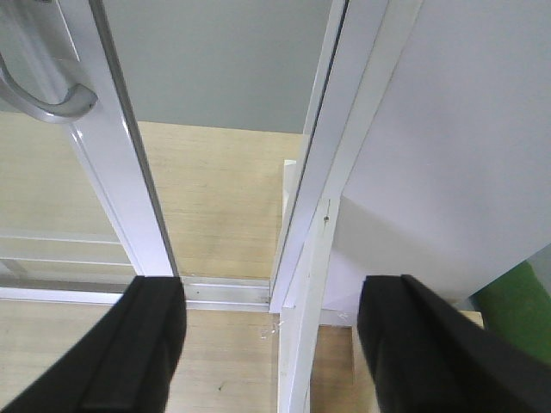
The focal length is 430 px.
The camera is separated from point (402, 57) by 383 millimetres.
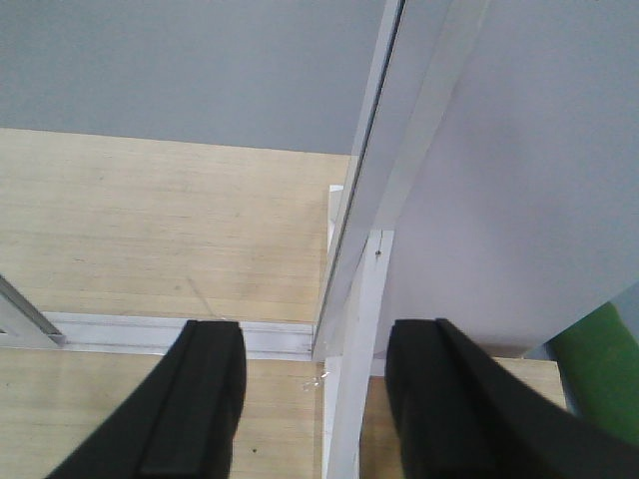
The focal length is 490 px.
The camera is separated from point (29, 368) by 995 millimetres.
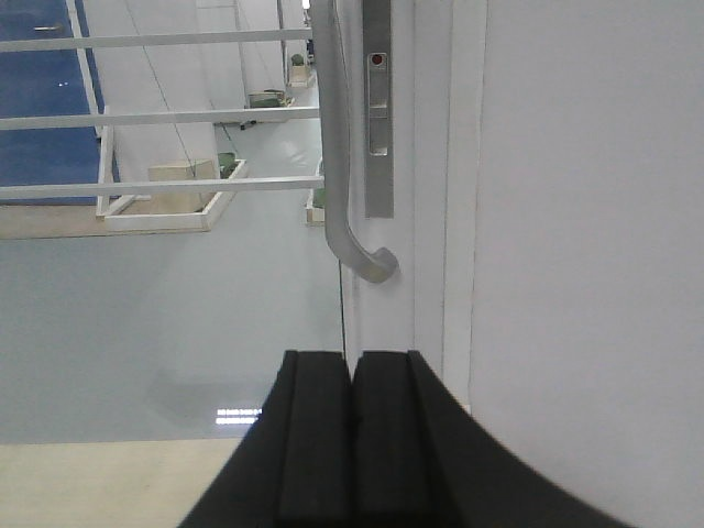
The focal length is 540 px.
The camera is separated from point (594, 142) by 490 millimetres.
